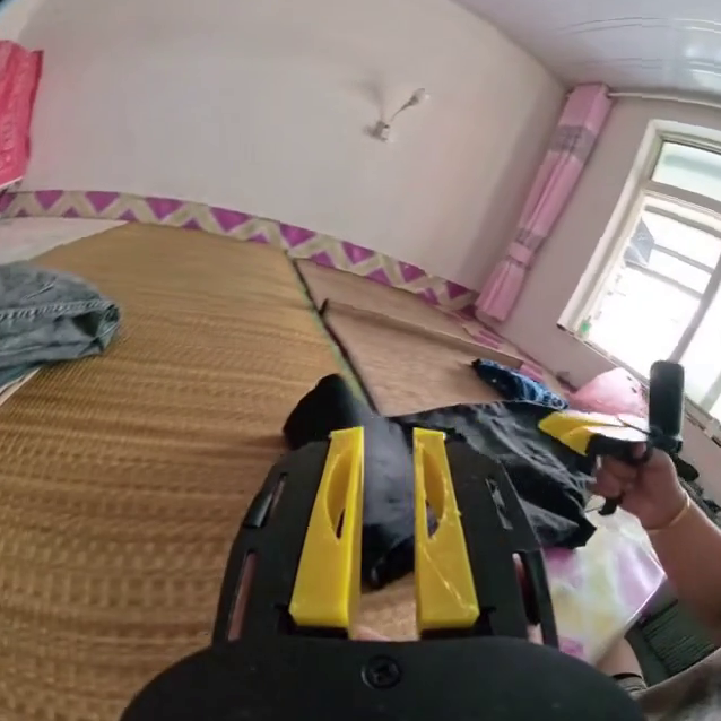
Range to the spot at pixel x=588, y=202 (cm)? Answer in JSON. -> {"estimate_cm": 194.3}
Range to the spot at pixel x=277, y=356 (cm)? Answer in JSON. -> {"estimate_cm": 65.2}
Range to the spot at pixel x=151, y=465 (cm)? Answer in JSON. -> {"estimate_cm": 30.6}
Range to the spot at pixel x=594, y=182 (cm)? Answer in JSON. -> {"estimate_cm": 189.4}
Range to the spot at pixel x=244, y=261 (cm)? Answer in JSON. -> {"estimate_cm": 145.8}
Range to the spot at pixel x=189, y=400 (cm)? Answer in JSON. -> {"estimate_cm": 43.2}
